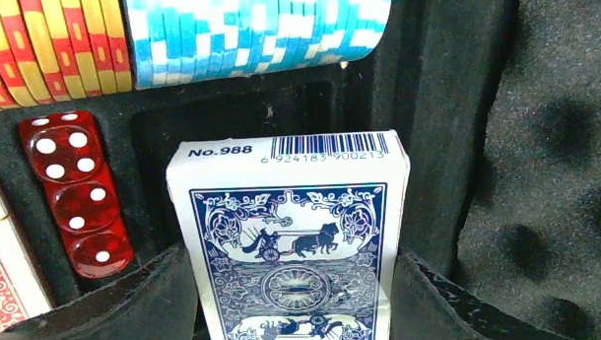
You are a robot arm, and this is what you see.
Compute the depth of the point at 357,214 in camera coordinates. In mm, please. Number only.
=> 119
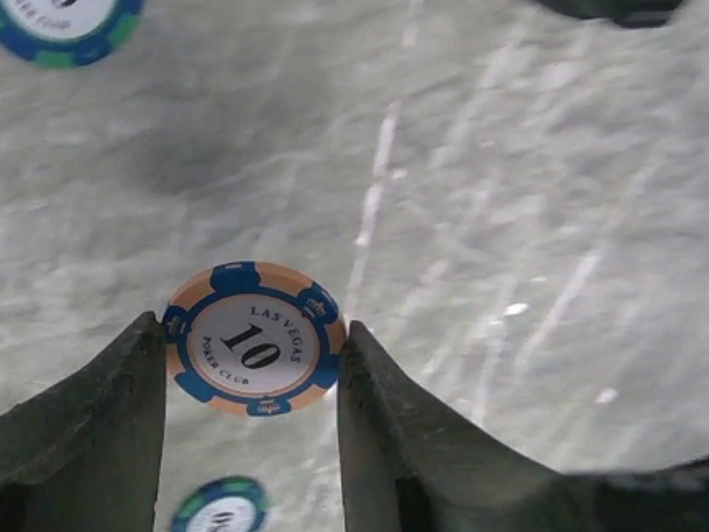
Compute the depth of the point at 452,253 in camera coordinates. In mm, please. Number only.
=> 267
